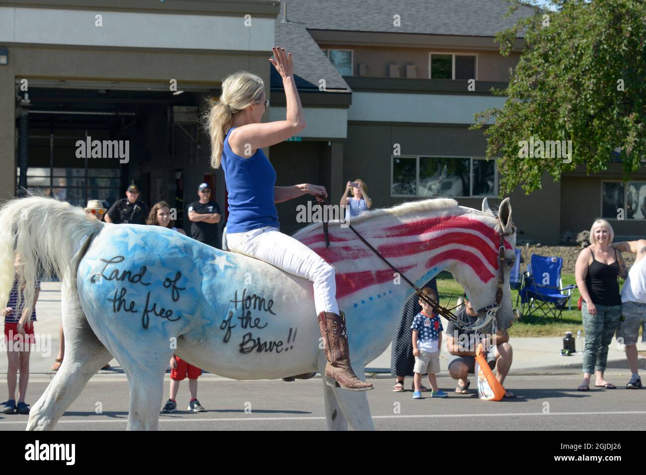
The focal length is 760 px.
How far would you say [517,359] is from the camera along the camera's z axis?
11.7 m

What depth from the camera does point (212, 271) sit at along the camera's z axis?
14.9 ft

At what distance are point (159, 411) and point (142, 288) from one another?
2.33 feet

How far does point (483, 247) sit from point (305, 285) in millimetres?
1337

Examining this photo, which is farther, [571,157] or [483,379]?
[571,157]

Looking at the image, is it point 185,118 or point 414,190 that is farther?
point 414,190

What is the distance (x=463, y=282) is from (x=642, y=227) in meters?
25.4

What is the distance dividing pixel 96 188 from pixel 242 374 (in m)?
32.9

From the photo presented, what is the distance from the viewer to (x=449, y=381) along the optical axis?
1073 cm

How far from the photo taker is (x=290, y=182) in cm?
2445

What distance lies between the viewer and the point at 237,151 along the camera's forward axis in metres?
4.59

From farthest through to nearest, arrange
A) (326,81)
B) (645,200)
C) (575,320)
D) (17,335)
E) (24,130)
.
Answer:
(645,200) > (326,81) > (24,130) > (575,320) > (17,335)

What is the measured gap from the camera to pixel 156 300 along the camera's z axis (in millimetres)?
4363

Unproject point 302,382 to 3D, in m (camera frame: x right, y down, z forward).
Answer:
(-0.28, 1.99, 10.45)

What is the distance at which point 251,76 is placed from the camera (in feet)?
15.9

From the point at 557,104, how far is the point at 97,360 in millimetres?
17117

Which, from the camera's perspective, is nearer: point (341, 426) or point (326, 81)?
point (341, 426)

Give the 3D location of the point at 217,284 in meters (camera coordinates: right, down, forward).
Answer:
(-0.62, 0.28, 4.49)

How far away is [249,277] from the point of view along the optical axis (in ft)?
15.0

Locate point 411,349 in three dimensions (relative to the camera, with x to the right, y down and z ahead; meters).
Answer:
(1.16, 1.47, 9.96)

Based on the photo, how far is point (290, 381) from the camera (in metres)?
10.4

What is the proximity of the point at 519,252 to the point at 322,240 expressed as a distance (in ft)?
41.1
